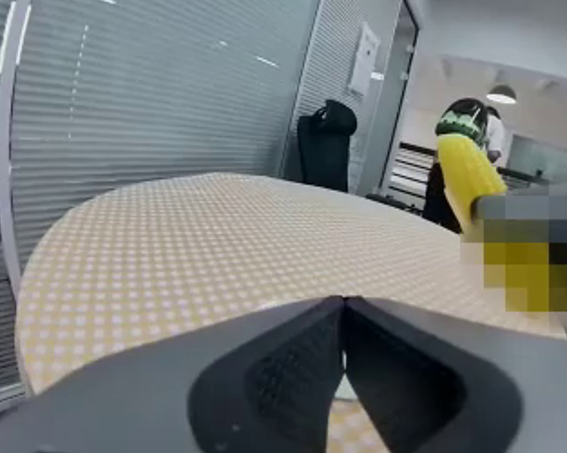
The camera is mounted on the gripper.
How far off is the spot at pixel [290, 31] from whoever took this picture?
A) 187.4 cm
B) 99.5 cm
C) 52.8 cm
B)
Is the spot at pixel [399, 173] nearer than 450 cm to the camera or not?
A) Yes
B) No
A)
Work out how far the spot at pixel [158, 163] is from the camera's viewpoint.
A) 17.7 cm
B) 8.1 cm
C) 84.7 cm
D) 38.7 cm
C)
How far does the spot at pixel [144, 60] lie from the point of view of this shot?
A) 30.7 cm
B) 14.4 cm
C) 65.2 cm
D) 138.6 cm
C)
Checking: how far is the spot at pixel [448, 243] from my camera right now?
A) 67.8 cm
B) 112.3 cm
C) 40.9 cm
A)
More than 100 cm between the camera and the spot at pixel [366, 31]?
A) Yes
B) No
A)
